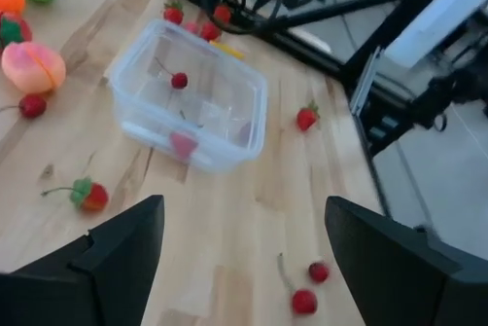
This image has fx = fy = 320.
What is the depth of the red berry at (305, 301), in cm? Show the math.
Real size ≈ 2.3 cm
Edge pixels: (292, 301), (316, 301)
Size in the image = 316 − 292 = 24 px
Distance = focal length × real size ÷ size in the image = 320 × 2.3 ÷ 24 = 30.7 cm
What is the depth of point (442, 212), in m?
2.195
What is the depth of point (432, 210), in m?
2.148
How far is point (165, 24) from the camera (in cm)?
38.6
